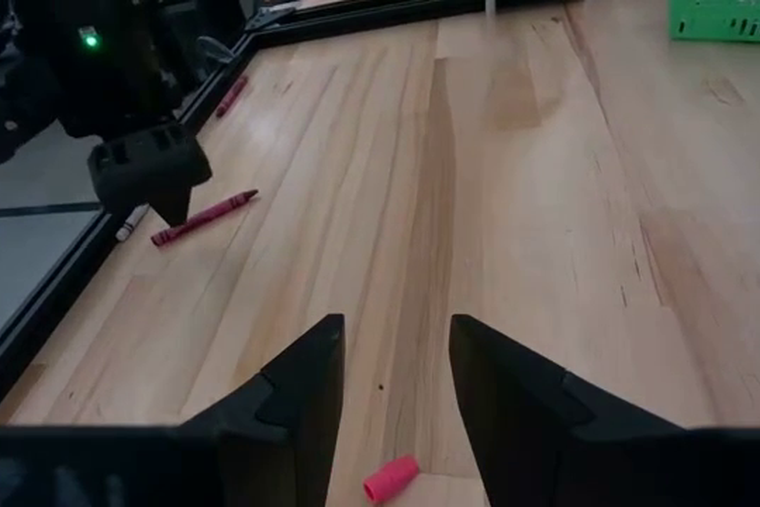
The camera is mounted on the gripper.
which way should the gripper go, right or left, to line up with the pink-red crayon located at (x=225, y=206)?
left
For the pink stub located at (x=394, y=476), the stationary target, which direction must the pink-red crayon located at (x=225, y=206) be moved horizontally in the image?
right
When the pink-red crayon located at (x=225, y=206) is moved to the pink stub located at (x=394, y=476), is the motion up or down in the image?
down
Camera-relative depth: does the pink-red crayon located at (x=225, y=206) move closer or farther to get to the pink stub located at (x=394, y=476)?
closer
